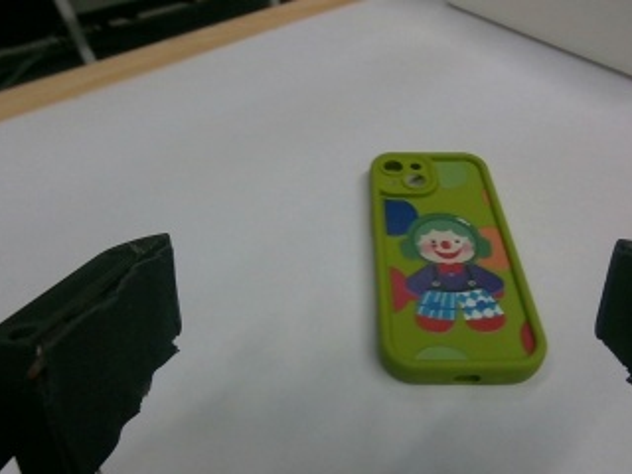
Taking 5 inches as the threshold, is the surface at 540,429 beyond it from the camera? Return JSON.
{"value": true}
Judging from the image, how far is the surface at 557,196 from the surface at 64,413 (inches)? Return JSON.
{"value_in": 10.9}
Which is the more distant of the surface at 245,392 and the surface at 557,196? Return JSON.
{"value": "surface at 557,196"}
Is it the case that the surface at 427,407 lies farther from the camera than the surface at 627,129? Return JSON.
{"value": false}
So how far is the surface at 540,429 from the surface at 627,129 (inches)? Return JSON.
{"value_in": 9.7}
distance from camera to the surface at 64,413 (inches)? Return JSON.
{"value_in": 2.4}
